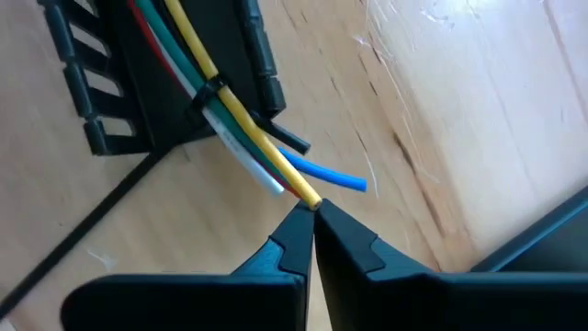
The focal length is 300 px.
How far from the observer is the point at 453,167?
0.434ft

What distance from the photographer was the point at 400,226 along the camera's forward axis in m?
0.128

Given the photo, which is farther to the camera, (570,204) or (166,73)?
(570,204)

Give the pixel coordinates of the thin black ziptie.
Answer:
(209, 95)

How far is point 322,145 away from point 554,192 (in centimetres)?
11.8

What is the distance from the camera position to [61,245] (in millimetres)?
105

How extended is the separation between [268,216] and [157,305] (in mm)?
85

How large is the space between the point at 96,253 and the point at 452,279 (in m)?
0.117

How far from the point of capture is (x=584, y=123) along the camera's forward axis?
0.145 m

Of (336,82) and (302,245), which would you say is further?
(336,82)

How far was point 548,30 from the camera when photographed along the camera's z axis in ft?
0.460

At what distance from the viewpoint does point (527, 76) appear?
0.139 metres

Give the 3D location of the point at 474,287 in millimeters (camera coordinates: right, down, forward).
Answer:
(21, 14, 34)

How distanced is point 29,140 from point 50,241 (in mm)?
36

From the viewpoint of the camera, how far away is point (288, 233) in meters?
0.076

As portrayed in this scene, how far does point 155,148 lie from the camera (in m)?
0.111

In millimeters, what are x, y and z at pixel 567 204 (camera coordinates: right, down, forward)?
(133, 19, 143)

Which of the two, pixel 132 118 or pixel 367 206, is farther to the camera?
pixel 367 206
